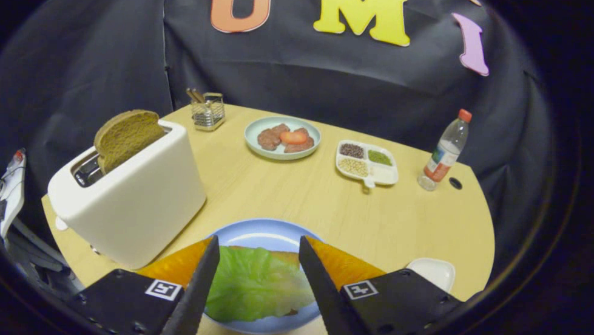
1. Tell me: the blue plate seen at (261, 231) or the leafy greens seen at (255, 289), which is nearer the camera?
The leafy greens
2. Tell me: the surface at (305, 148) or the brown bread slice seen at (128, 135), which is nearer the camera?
The brown bread slice seen at (128, 135)
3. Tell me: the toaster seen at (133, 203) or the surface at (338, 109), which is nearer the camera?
The toaster seen at (133, 203)
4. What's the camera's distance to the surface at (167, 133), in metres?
0.221 m
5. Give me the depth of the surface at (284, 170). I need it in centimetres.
43.3 cm
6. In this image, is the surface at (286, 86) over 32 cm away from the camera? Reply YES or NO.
YES
